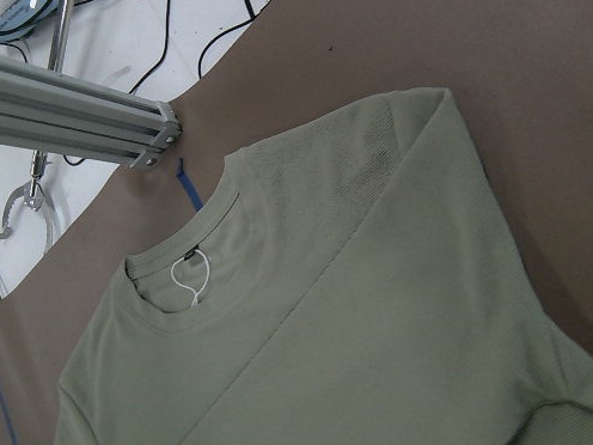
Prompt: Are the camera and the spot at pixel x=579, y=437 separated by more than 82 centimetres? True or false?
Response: false

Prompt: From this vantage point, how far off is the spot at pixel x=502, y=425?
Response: 36.1 centimetres

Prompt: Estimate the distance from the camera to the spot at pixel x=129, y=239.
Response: 57.1 centimetres

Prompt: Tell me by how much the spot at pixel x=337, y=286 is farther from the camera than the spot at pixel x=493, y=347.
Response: 6.9 centimetres

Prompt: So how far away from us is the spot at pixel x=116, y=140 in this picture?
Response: 49.1 centimetres

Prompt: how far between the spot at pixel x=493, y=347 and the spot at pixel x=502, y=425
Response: 4.9 centimetres

